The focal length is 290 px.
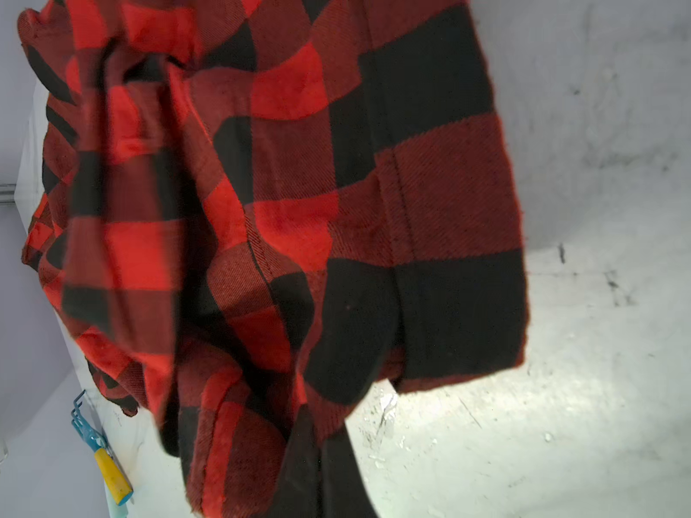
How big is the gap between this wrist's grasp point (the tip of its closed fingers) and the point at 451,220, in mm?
75

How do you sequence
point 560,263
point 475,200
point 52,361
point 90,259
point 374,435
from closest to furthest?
point 475,200 < point 560,263 < point 90,259 < point 374,435 < point 52,361

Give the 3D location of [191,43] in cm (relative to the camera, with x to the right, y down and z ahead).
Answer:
(-9.8, -12.8, 17.3)

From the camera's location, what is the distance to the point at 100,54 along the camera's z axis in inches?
6.76

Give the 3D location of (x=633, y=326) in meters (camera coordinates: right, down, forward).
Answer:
(0.104, 0.023, 0.118)

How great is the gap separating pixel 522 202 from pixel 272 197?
0.343ft

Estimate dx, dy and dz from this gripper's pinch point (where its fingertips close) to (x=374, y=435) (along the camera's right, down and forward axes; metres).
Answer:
(0.028, 0.055, 0.093)

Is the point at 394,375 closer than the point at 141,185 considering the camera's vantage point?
Yes

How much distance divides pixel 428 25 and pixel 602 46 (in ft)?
0.19

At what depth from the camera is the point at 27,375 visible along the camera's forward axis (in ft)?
1.69

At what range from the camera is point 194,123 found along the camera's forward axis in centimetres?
15.9

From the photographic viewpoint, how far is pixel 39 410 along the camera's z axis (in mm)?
516

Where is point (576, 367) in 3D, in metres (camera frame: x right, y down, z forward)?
(0.093, 0.041, 0.129)

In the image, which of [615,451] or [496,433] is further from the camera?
[496,433]

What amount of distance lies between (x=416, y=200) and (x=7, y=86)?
0.63 meters

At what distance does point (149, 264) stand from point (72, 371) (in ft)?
2.19

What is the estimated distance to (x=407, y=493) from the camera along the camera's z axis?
0.604 ft

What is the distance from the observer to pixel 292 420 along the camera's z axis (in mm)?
125

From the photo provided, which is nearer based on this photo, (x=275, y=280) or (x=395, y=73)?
(x=395, y=73)

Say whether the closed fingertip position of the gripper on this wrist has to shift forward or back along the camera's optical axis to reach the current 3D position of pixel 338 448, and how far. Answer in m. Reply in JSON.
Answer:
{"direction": "back", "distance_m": 0.022}

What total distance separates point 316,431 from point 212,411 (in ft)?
0.24

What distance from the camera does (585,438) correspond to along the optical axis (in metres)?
0.13

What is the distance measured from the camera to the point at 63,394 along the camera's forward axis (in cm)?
54.9

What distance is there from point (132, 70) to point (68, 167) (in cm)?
18.4

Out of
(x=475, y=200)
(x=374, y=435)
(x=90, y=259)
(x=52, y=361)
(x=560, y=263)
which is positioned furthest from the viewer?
(x=52, y=361)

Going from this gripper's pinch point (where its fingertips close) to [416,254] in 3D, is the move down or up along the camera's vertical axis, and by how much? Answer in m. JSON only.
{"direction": "up", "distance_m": 0.050}

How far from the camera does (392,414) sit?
7.01 inches
